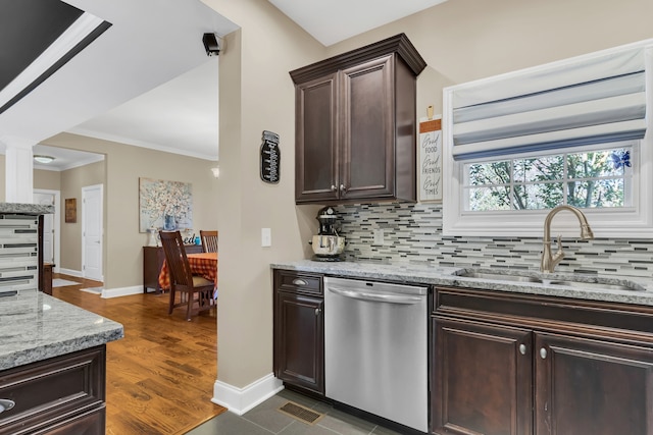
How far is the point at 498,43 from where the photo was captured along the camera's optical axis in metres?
2.20

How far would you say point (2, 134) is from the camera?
4621mm

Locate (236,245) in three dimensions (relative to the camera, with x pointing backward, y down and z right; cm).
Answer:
(-216, 17, -57)

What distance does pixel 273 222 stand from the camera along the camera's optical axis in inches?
94.2

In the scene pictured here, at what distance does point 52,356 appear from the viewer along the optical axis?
716 mm

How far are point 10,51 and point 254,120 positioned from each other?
2418 mm

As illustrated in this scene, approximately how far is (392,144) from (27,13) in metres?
2.77

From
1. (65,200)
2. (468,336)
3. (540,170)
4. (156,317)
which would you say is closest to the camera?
(468,336)

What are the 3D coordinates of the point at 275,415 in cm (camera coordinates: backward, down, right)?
(-207, 119, -30)

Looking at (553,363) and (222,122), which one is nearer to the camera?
(553,363)

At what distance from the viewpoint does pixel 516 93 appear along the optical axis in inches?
82.7

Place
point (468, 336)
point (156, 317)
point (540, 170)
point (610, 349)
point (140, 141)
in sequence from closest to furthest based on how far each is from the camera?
point (610, 349), point (468, 336), point (540, 170), point (156, 317), point (140, 141)

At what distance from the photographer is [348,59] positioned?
232 cm

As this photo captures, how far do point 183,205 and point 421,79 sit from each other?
5.35 meters

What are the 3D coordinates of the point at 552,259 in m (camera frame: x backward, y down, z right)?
(-1.93, 0.24, 1.27)

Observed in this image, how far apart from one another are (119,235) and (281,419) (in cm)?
484

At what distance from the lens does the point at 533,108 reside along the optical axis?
2047mm

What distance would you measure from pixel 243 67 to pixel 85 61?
145cm

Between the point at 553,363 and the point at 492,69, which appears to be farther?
the point at 492,69

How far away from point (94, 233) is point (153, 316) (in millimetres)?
4178

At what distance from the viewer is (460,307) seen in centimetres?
171

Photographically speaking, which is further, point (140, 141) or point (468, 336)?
point (140, 141)

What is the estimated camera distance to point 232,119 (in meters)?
2.19
